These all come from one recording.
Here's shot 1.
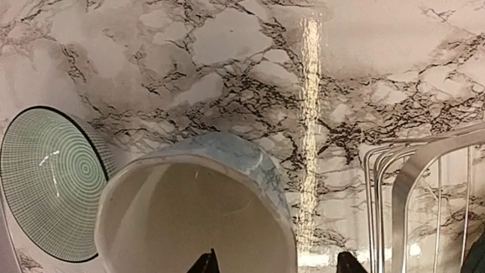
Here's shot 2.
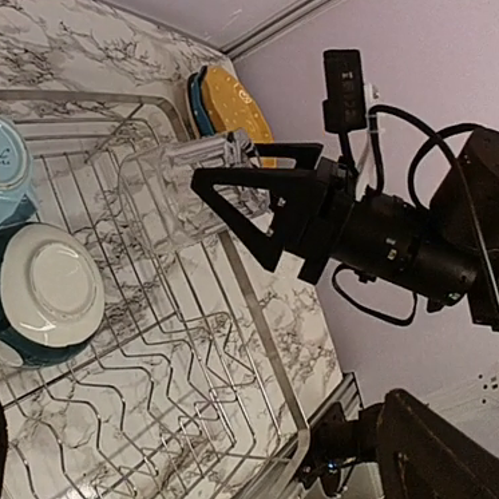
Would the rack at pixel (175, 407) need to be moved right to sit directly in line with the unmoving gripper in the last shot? Yes.
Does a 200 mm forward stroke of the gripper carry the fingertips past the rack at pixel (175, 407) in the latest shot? No.
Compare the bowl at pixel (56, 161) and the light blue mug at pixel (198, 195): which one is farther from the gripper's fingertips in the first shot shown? The bowl.
